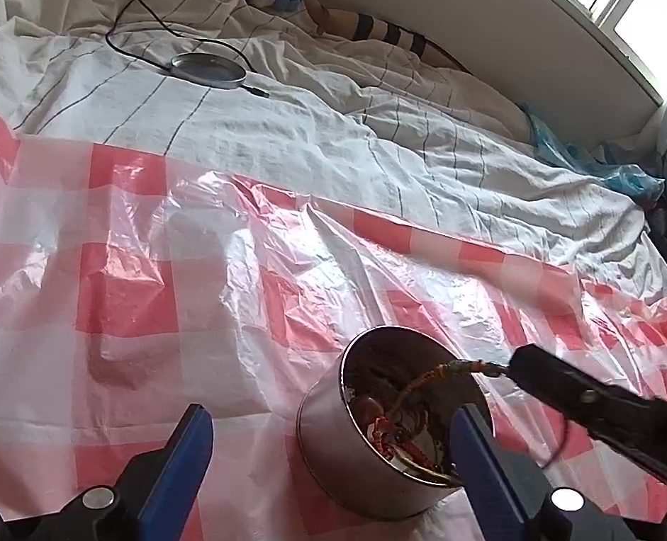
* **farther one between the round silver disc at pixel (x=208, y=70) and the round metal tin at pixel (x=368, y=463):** round silver disc
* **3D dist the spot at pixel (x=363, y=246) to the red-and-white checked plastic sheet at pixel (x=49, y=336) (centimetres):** 25.9
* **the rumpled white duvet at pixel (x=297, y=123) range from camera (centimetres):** 50.2
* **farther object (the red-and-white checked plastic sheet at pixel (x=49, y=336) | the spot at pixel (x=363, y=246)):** spot at pixel (x=363, y=246)
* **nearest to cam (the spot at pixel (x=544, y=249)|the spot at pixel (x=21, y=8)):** spot at pixel (x=21, y=8)
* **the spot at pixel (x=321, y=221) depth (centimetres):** 36.4
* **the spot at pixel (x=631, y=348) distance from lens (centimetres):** 49.8
